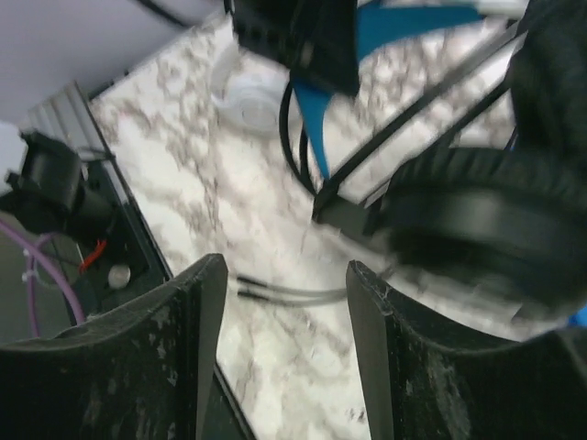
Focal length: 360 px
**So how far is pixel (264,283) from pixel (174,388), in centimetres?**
They're about 30.1 cm apart.

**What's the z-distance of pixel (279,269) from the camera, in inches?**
About 15.4 in from the camera.

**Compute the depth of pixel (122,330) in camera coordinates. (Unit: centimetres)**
7.7 cm or so.

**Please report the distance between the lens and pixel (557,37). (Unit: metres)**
I'd estimate 0.160 m.

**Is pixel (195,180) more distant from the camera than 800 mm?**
no

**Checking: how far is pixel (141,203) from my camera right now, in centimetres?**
Roughly 47.1 cm from the viewpoint.

